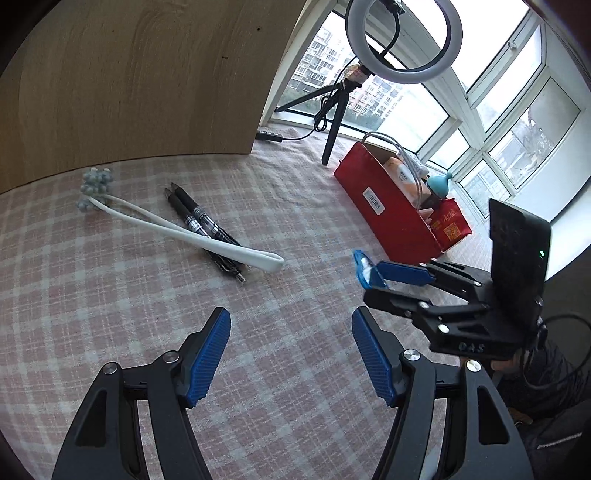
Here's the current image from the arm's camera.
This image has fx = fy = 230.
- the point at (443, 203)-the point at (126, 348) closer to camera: The point at (126, 348).
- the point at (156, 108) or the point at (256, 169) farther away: The point at (256, 169).
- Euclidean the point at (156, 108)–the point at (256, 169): 183 mm.
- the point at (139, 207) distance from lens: 209 mm.
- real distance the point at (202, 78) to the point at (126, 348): 315 mm.
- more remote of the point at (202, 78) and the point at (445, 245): The point at (445, 245).
